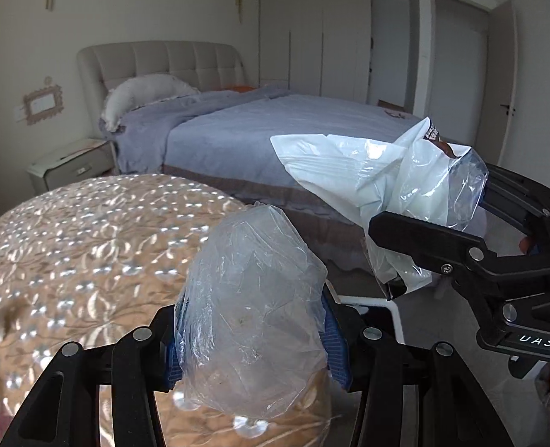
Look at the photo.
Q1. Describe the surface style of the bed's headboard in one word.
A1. Tufted

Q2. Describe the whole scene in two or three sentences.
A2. A black gripper holds a crumpled clear plastic bag in front of a table with a shiny, brownish patterned surface. Another black gripper on the right holds a white and clear plastic packet. Behind them is a bedroom with a bed covered in bluish-grey bedding, a bedside cabinet and tall pale wardrobe doors.

Q3. Depth of the round patterned counter at pixel (89,237) from the viewer, in mm? Return JSON.
A3. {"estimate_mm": 312}

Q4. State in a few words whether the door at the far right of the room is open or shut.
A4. It is open

